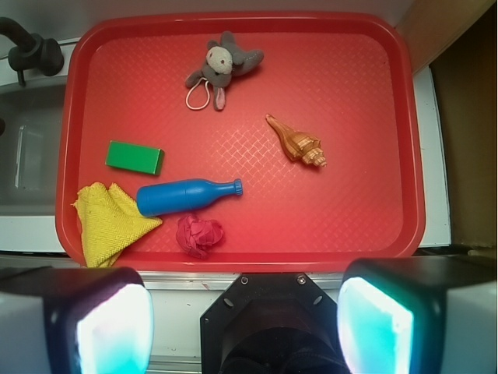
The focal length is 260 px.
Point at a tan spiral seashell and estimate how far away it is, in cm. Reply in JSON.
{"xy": [297, 143], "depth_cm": 30.0}
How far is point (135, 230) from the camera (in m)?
0.298
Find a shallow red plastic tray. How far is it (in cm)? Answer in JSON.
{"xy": [405, 132], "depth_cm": 31.1}
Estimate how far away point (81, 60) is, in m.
0.332
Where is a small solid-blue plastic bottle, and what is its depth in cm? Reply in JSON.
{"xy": [185, 195], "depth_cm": 29.2}
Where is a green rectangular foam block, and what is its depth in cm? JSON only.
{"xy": [135, 158], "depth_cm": 31.3}
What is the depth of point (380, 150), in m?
0.319
